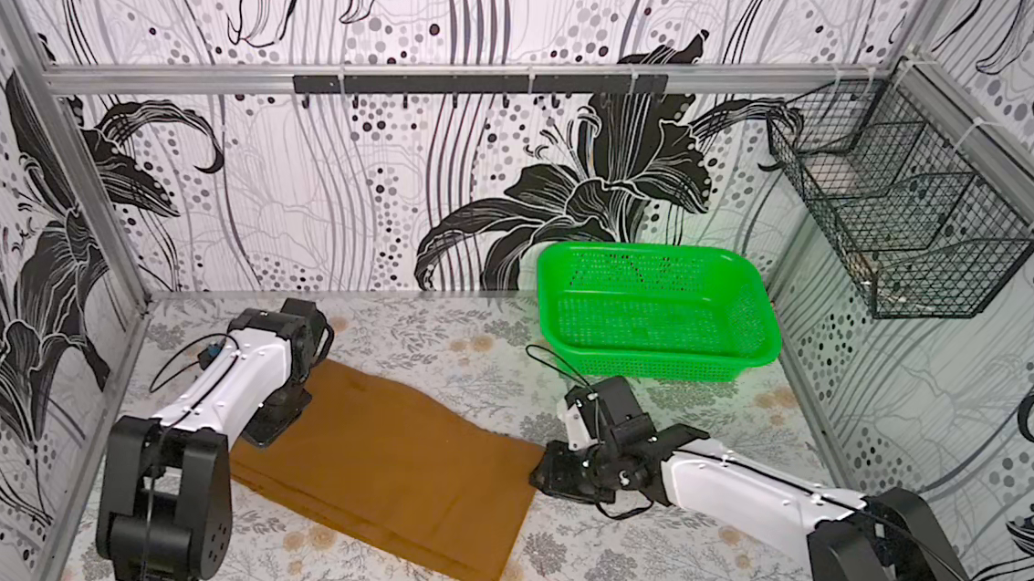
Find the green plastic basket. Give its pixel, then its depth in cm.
(612, 311), 121.1 cm
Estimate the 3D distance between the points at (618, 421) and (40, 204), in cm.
85.4
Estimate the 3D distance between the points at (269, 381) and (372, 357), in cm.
48.6
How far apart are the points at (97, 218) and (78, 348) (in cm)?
21.9
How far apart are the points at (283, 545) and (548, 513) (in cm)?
38.0
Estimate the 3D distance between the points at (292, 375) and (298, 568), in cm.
33.2
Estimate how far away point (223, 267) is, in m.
1.230
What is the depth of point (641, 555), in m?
0.920
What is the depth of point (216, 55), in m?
0.929
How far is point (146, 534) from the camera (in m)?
0.533
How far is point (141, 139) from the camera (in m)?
1.029
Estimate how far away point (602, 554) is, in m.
0.922
